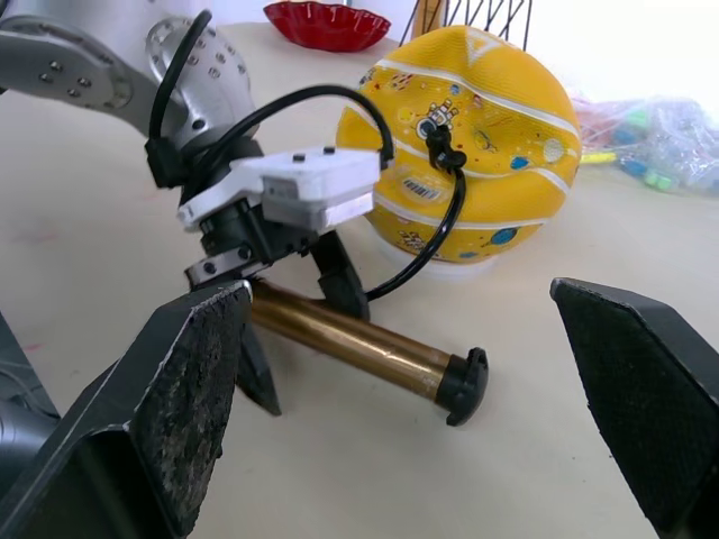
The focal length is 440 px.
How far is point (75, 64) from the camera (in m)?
0.20
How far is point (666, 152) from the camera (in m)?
0.50
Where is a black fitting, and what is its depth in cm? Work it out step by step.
Pixel: (461, 393)
Endpoints: (448, 425), (477, 348)
Span in pixels = sqrt((477 - 448)**2 + (425 - 348)**2) = 82 px
Physical span ~ 4.4 cm
Distance = focal length * physical span / span in pixels = 440 * 4.4 / 82 = 23.6 cm
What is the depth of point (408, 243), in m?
0.31
